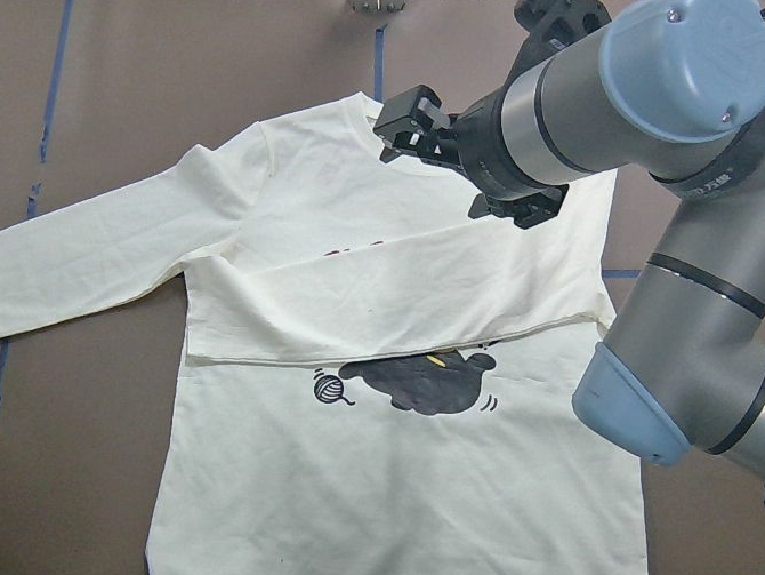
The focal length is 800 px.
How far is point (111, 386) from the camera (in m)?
0.853
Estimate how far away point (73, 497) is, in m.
0.803
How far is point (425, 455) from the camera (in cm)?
82.4
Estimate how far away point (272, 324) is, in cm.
85.5
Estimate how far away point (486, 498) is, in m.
0.807
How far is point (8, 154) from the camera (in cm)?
94.8
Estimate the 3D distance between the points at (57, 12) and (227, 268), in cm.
46.1
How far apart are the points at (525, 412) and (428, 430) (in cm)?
10.3
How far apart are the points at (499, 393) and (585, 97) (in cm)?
45.4
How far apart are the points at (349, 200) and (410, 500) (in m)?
0.358
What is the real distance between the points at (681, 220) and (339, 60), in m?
0.661
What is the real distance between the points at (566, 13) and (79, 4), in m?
0.761
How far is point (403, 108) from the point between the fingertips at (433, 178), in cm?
10.6
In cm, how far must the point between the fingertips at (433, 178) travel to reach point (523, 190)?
15.3
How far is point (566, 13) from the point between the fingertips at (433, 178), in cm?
18.6
